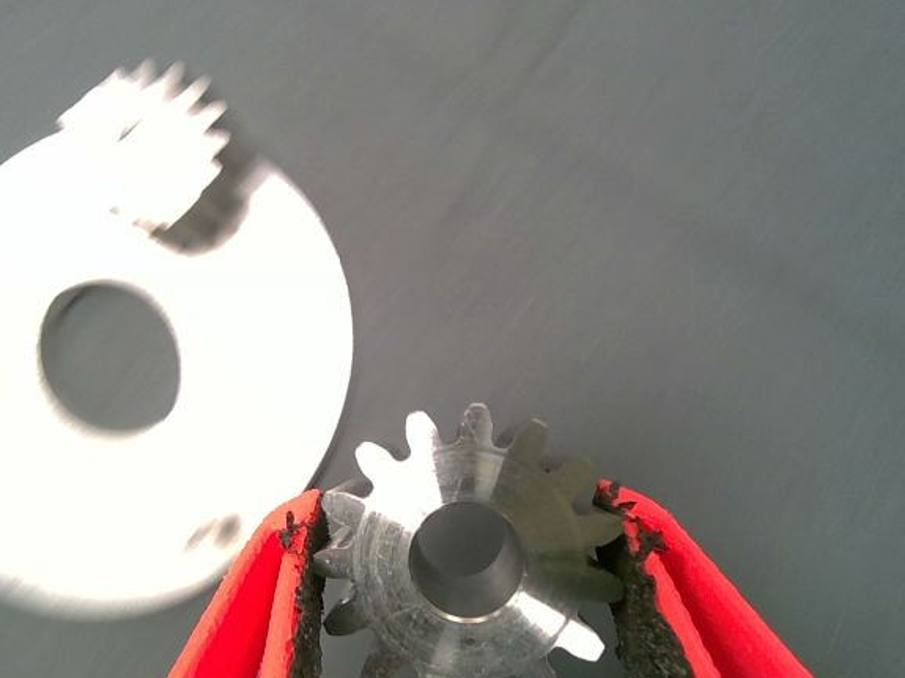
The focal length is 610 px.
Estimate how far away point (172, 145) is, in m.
0.175
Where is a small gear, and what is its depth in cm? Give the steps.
Pixel: (501, 603)
Edge pixels: (317, 563), (595, 563)
Apparent size = 595 − 317 = 278 px
True size ≈ 3.7 cm
Distance = focal length × true size / apparent size = 610 × 3.7 / 278 = 8.1 cm
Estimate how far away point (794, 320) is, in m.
0.176
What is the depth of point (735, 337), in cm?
17.7
